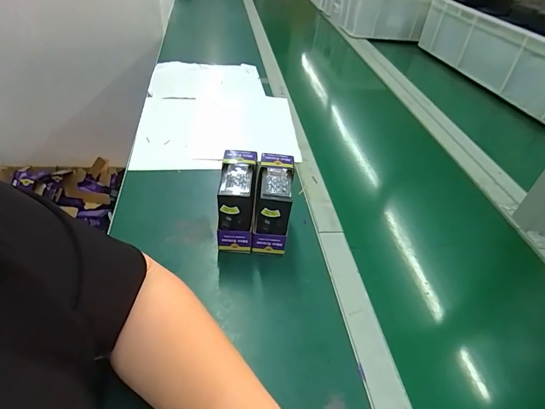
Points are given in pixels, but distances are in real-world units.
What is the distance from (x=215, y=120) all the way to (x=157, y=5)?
478mm

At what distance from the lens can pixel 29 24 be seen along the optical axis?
4.599 ft

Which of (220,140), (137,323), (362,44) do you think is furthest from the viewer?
(362,44)

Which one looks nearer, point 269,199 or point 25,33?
point 269,199

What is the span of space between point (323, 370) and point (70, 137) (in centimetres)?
160.2

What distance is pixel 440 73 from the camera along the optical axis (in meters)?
1.18

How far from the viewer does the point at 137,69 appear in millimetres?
1355

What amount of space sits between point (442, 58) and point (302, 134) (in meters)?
0.76

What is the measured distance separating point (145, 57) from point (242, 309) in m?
1.16

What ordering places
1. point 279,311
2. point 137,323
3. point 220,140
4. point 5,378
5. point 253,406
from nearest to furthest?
point 5,378 < point 253,406 < point 137,323 < point 279,311 < point 220,140

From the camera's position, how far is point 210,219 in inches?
21.01

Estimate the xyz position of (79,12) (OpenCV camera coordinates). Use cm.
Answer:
(-71.8, -71.5, 135.7)

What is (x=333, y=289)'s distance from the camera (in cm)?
46.7

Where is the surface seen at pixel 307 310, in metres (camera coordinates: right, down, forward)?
(0.042, 0.128, 0.437)

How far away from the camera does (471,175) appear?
71.8cm

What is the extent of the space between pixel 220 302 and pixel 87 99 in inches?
55.21

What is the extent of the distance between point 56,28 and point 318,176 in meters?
1.34

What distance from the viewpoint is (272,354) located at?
0.39m

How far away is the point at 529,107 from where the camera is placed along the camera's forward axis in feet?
3.26

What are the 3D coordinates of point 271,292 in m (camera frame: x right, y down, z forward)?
(-0.001, 0.110, 0.453)

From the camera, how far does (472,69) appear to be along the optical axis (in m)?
1.13

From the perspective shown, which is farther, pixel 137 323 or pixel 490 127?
pixel 490 127

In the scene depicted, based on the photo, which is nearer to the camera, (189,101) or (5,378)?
(5,378)
